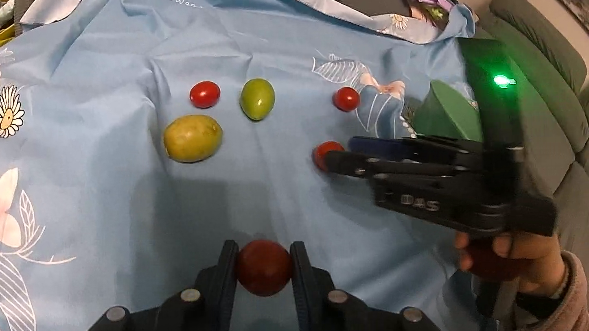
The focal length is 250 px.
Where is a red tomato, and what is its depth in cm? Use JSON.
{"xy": [265, 267], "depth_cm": 10.1}
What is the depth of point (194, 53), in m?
0.221
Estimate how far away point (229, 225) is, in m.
0.168
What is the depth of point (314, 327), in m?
0.066
